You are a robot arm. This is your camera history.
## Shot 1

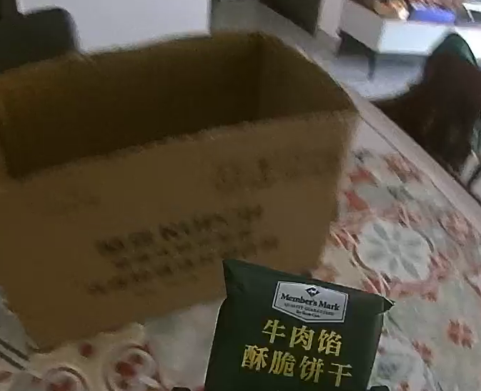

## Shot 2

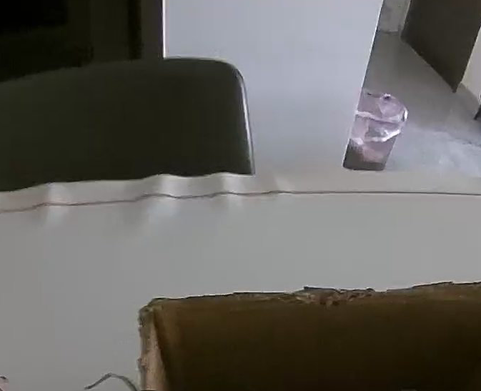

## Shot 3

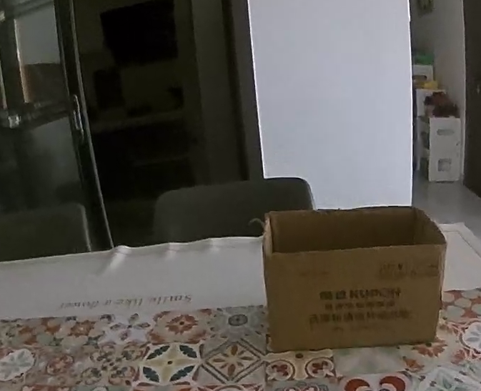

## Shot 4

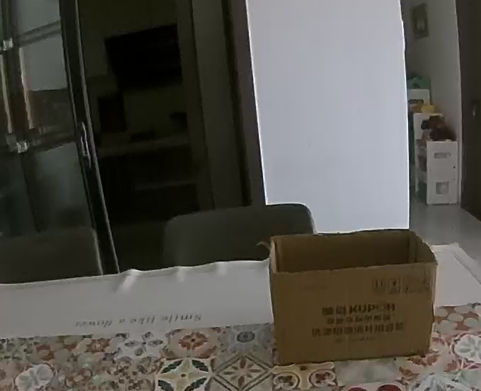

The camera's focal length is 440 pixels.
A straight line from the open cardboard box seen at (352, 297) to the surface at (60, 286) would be 0.766 metres long.
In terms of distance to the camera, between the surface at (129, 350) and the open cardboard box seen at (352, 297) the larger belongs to the surface at (129, 350).
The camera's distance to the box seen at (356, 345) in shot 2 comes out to 0.231 metres.
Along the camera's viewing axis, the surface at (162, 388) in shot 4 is 0.585 metres out.
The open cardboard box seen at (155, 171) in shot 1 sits 0.224 metres from the camera.
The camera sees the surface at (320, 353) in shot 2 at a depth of 0.232 metres.
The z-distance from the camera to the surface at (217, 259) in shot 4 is 1.047 metres.
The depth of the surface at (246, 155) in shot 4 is 1.731 metres.
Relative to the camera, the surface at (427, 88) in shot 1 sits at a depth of 0.679 metres.
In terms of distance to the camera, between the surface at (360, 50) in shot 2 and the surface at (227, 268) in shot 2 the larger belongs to the surface at (360, 50) in shot 2.
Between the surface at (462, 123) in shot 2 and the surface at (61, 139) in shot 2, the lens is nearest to the surface at (61, 139) in shot 2.
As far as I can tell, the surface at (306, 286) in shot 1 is 0.120 metres from the camera.
